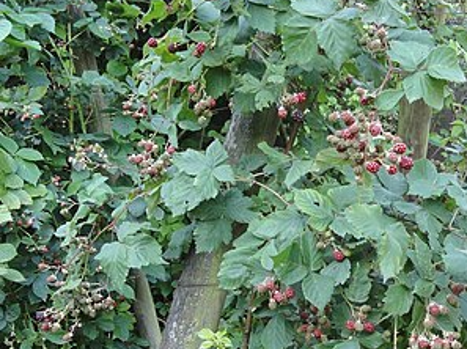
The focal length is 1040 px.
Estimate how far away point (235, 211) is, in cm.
205.4
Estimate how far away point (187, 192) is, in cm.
196.6
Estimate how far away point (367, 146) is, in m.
1.84
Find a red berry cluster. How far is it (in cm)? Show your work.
Pixel: (368, 143)
Endpoints: (330, 120), (409, 170)
Apparent size = sqrt((409 - 330)^2 + (170 - 120)^2) = 93 px
Real size ≈ 16.6 cm
Depth = focal length * real size / apparent size = 1040 * 16.6 / 93 = 185.6 cm
